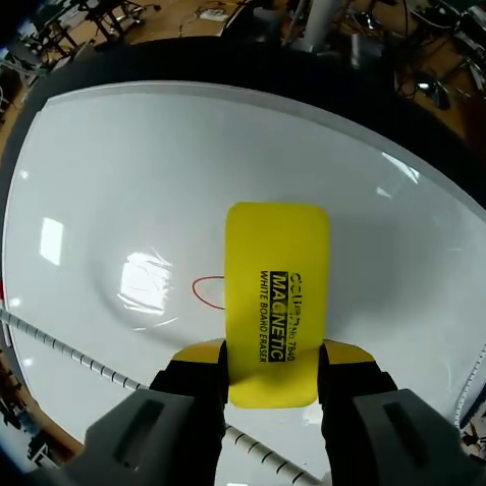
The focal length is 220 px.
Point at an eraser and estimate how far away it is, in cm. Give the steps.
Pixel: (276, 270)
Edge pixels: (224, 304), (325, 307)
Size in the image = √((325 - 224)² + (307 - 304)²) = 101 px
Actual size ≈ 4.3 cm
Distance = focal length × actual size / size in the image = 220 × 4.3 / 101 = 9.4 cm
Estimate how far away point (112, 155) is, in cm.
13.6
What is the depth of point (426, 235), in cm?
15.9
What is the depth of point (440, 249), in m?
0.161
